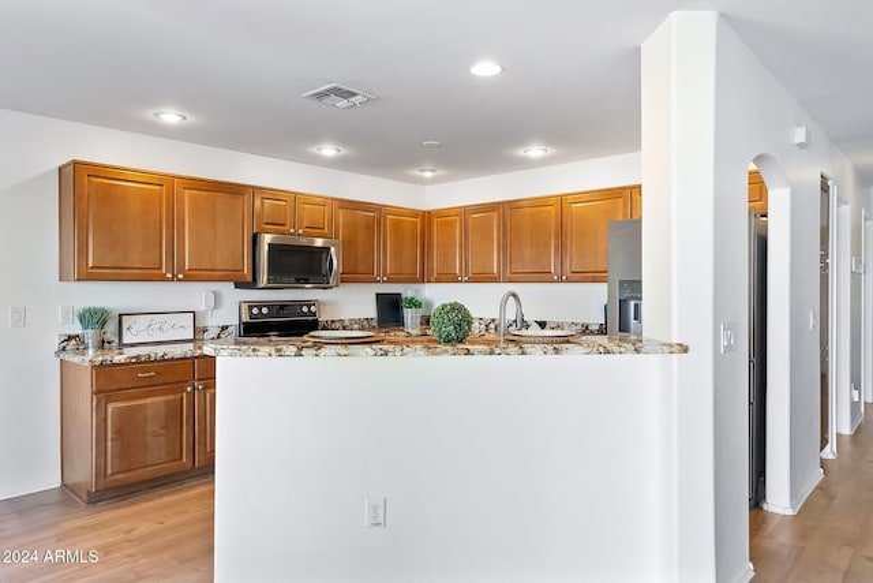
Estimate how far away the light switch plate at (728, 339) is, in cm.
245.1
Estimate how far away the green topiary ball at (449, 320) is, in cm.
251.6
